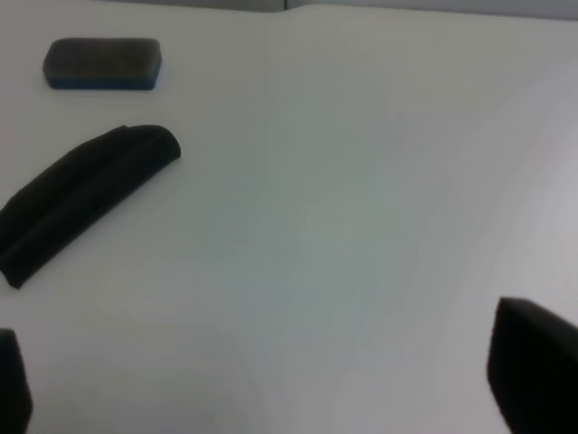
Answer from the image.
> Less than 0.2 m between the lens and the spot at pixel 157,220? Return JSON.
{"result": false}
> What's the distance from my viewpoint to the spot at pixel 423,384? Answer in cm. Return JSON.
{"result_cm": 37}
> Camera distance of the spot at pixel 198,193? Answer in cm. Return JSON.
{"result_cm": 47}
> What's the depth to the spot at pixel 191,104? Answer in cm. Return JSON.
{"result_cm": 53}
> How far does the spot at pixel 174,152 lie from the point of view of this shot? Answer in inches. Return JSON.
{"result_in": 19}
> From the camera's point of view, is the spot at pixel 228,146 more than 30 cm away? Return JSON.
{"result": true}
